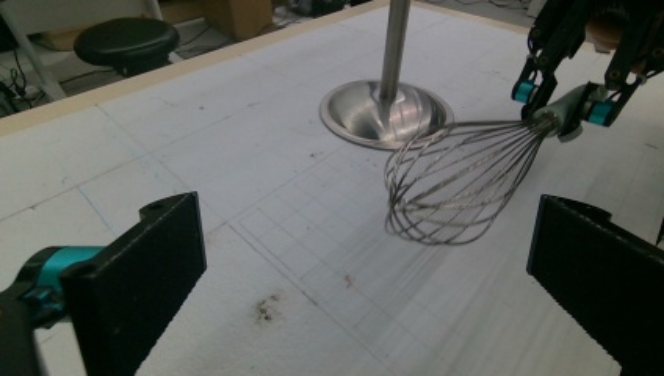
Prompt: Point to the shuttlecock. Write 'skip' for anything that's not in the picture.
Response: skip

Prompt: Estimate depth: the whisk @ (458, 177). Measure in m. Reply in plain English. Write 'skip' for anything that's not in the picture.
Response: The distance from the camera to the whisk @ (458, 177) is 0.305m.

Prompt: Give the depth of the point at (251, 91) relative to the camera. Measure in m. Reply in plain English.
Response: From the lens, the point at (251, 91) is about 0.413m away.

